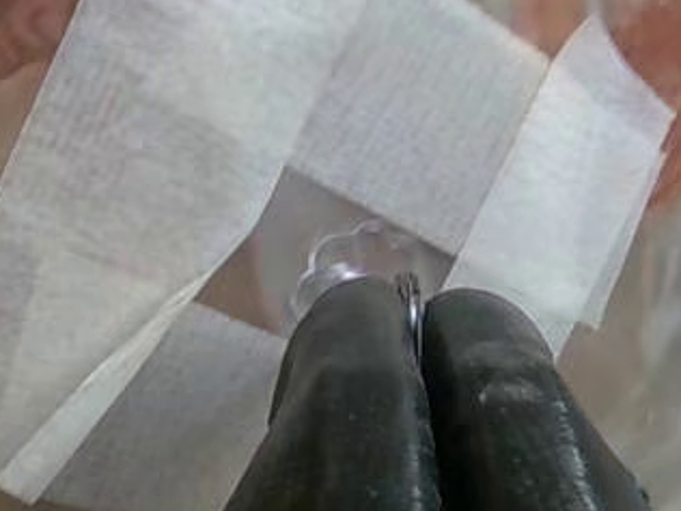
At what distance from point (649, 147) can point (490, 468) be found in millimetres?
110

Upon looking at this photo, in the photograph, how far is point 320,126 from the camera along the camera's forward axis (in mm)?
123

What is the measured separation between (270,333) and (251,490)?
64 millimetres

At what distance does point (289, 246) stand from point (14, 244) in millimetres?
38

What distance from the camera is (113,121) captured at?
0.356 feet

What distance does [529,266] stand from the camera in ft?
0.49

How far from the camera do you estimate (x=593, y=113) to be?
14.8 cm

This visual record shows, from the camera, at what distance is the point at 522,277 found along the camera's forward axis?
0.15m

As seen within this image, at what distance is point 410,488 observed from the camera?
60 millimetres

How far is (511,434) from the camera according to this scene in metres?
0.07

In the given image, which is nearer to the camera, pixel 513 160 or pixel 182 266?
pixel 182 266

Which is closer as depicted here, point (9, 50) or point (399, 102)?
point (9, 50)

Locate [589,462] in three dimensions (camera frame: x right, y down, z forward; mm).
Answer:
(18, 15, 64)

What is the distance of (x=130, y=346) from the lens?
117mm

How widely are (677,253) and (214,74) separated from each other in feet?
0.34

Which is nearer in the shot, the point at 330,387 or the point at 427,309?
the point at 330,387

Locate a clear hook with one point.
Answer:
[345,251]

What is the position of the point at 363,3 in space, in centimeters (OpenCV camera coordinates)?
(0.3, -3.5, 12.1)
